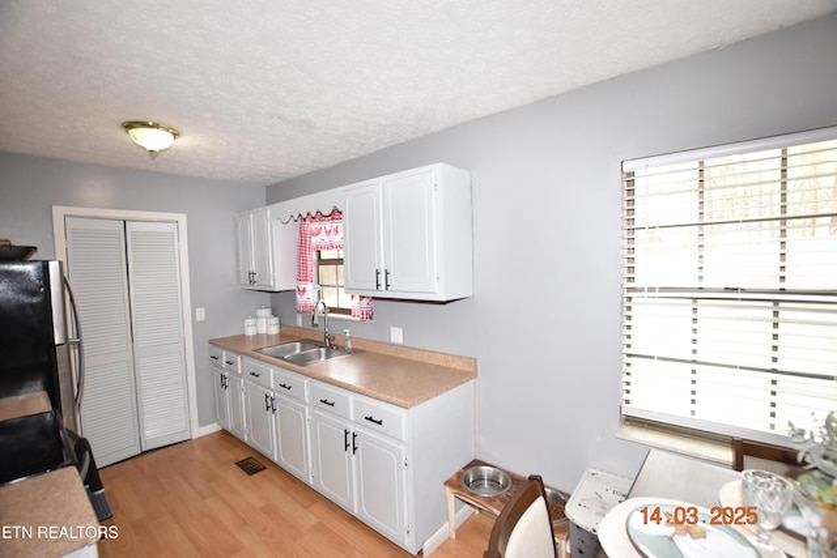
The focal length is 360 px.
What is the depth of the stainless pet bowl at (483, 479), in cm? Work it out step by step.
Edge pixels: (460, 481), (512, 481)
Real size ~ 30.1 cm
Size in pixels = 512 - 460 = 52 px
Depth = focal length * real size / size in pixels = 360 * 30.1 / 52 = 208.4 cm
